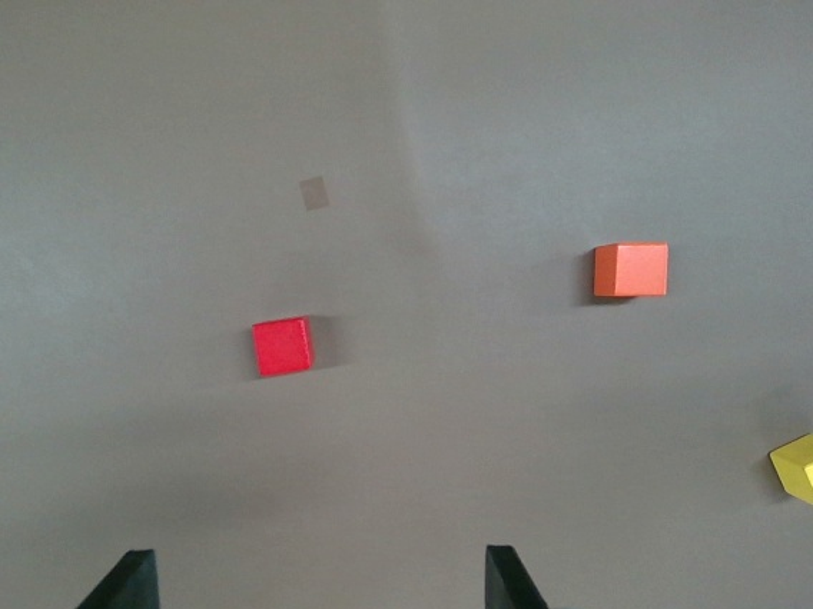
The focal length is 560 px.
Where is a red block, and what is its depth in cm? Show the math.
Location: (284, 346)
Endpoints: (255, 351), (312, 342)
Apparent span = √((312 − 255)² + (351 − 342)²) = 58 px
Real span ≈ 5.4 cm
Depth = focal length × real span ÷ apparent span = 560 × 5.4 ÷ 58 = 52.1 cm
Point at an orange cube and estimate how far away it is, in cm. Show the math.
Location: (630, 270)
Endpoints: (631, 243), (631, 296)
Apparent span = 296 − 243 = 53 px
Real span ≈ 4.9 cm
Depth = focal length × real span ÷ apparent span = 560 × 4.9 ÷ 53 = 51.8 cm
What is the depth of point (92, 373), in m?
0.56
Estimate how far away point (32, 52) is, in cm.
52.7
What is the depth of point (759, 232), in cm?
55.3
